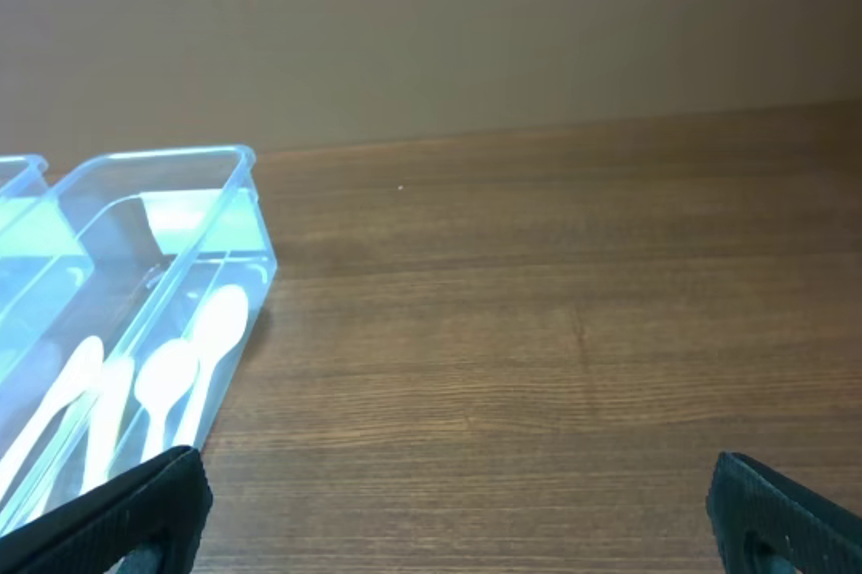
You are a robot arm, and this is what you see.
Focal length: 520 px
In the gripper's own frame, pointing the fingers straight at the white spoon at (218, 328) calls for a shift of 16.5 cm left and 10.3 cm down.
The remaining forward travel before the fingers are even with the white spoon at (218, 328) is 23.6 cm.
